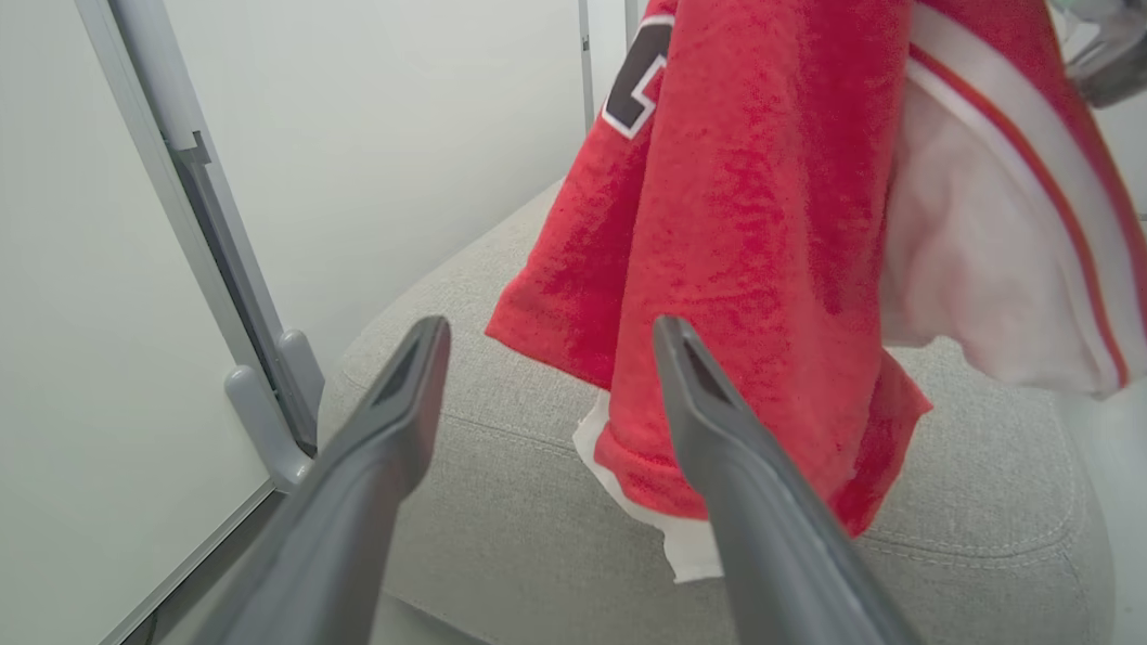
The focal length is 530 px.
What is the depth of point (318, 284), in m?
0.71
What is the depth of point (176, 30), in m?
0.51
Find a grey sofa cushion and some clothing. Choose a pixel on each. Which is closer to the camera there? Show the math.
Grey sofa cushion: at (528, 563), depth ≈ 35.3 cm
Clothing: at (841, 192), depth ≈ 14.5 cm
Depths: 14.5 < 35.3
Closer to the camera: clothing
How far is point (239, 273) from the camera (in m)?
0.61
